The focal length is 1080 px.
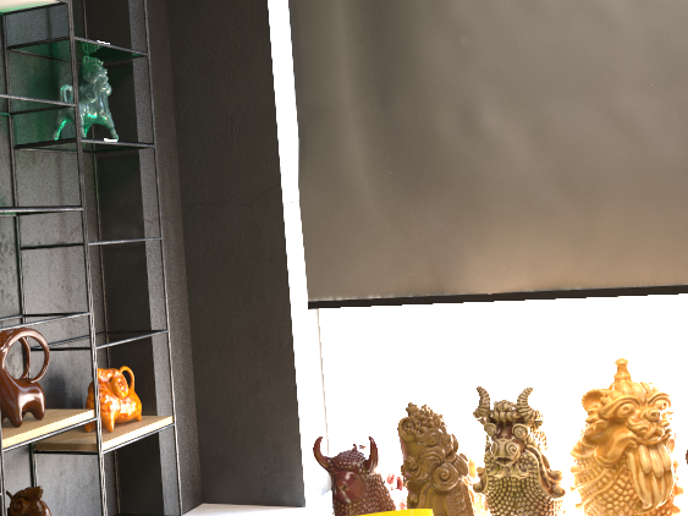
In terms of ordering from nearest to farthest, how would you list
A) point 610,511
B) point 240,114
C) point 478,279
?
point 610,511, point 478,279, point 240,114

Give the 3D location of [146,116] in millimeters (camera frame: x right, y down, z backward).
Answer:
(-745, -531, -4006)

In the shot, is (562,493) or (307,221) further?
(307,221)

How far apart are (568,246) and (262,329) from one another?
1.19 metres

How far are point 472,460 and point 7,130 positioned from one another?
6.17ft

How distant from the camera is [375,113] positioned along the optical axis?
3.95 metres

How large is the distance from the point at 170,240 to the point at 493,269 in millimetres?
1230

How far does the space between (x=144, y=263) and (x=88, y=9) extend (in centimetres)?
99

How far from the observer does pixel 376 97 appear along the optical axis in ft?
12.9

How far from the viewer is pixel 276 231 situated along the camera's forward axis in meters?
4.10

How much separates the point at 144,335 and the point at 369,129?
43.5 inches

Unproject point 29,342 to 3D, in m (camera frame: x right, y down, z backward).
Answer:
(-1.05, 0.28, -3.57)

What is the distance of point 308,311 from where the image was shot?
4.25 meters

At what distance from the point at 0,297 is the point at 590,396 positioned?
6.03 feet

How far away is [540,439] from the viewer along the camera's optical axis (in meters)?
3.23

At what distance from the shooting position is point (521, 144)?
148 inches

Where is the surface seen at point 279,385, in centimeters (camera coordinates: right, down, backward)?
(-25, 48, -413)

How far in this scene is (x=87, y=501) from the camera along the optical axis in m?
3.84

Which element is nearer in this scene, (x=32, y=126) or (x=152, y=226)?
(x=32, y=126)

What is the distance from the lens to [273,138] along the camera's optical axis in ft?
13.4

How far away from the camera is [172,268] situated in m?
4.14

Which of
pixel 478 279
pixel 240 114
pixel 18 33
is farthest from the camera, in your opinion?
pixel 240 114

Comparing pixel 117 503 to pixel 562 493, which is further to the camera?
pixel 117 503
